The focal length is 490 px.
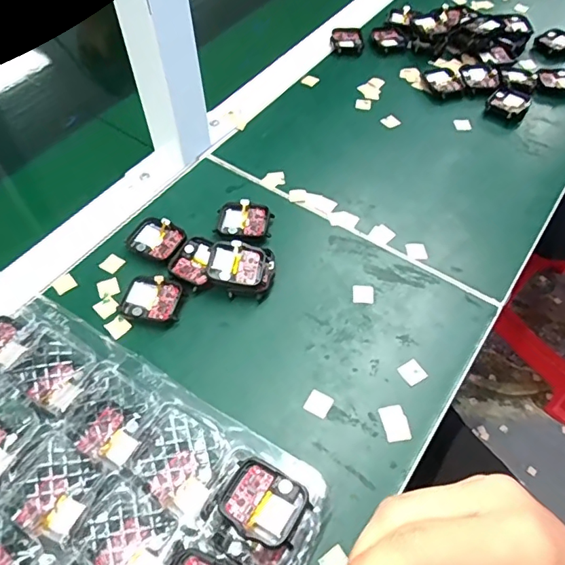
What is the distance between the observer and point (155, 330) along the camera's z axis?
0.367m

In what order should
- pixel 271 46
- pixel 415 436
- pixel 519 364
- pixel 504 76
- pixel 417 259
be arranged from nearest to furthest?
1. pixel 415 436
2. pixel 417 259
3. pixel 504 76
4. pixel 271 46
5. pixel 519 364

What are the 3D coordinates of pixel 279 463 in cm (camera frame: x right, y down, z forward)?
(-0.2, 10.6, 28.8)

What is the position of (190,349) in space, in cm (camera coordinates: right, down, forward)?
(-6.7, 4.9, 36.0)

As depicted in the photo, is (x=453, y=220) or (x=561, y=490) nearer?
(x=453, y=220)

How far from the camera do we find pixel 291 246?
1.346 ft

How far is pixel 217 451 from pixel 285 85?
15.72 inches

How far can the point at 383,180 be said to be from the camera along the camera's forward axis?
1.508 ft

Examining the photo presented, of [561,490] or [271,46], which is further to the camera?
[561,490]

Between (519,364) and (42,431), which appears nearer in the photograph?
(42,431)

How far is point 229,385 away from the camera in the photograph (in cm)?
34.5

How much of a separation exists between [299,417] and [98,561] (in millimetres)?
142

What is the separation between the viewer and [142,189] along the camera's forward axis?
1.478 ft

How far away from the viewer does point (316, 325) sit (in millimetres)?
369

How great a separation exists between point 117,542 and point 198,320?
0.505ft

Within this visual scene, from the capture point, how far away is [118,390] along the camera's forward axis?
0.322 m

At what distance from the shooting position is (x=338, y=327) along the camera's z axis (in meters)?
0.368

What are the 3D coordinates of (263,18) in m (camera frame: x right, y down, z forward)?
(-0.024, -0.333, 0.623)

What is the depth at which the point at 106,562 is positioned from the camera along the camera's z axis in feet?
0.881

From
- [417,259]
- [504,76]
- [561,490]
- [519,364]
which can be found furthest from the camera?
[519,364]

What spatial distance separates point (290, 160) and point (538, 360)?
0.876 metres

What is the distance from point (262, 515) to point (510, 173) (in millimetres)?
380

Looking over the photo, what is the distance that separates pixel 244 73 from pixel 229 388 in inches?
18.84
